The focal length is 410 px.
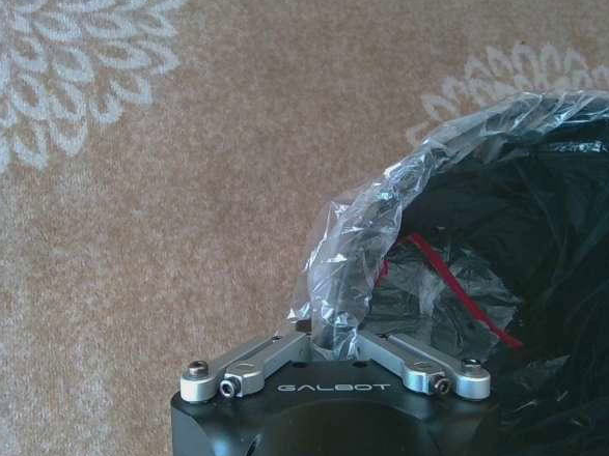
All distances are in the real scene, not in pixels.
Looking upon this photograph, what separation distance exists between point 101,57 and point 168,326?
0.32m

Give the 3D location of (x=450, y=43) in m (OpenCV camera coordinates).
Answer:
(0.200, -0.254, 0.562)

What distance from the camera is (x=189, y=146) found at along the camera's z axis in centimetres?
46.4

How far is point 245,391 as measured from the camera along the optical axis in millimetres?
135

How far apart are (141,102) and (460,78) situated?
0.41 meters

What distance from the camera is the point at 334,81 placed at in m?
0.52

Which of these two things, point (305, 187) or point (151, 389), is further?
point (305, 187)

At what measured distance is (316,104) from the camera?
50.4 centimetres

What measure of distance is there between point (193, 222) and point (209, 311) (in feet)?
0.32

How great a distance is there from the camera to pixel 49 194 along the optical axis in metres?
0.43

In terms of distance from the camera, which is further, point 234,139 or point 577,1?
point 577,1

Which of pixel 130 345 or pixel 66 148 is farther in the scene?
pixel 66 148

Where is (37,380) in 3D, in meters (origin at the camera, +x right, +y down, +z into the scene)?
(-0.256, 0.147, 0.382)

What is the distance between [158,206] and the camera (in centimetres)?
44.2

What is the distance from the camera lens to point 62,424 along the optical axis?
373 millimetres

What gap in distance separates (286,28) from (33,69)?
303mm

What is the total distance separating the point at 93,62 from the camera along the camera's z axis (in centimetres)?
47.1

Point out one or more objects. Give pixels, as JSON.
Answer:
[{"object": "thin red strip", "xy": [458, 288]}, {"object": "clear liner", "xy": [381, 217]}]
